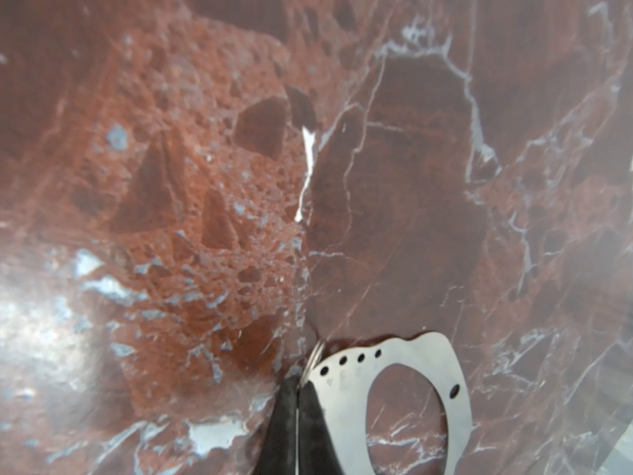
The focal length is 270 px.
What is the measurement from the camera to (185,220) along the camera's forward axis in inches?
2.80

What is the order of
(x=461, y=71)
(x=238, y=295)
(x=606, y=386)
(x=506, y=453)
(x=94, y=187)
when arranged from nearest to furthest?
(x=94, y=187), (x=238, y=295), (x=461, y=71), (x=506, y=453), (x=606, y=386)

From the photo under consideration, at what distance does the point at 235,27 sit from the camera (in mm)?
66

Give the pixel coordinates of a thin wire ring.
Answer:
(316,355)

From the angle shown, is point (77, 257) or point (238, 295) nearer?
point (77, 257)

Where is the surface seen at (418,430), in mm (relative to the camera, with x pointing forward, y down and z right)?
(156, 102, 57)

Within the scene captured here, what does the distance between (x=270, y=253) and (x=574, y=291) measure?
232 millimetres

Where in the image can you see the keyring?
[351, 394]

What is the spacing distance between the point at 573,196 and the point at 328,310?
165 mm

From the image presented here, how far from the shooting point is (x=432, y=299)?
0.433 feet

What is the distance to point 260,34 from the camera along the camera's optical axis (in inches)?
2.73

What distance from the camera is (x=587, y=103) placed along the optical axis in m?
0.150

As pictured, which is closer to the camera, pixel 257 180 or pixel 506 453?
pixel 257 180

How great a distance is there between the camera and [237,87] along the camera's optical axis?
70mm

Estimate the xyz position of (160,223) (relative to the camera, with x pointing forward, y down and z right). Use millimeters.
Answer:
(68, -3, -42)

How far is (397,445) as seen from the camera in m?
0.151

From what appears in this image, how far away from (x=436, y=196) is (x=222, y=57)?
9.3 centimetres

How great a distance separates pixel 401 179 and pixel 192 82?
7.6 cm

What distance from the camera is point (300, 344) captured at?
0.101 meters
